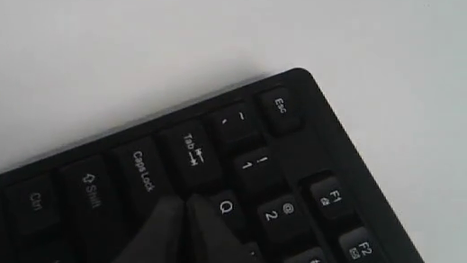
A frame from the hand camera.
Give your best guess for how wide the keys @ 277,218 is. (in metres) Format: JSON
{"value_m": 0.014}
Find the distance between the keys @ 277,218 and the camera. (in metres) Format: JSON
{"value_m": 0.151}
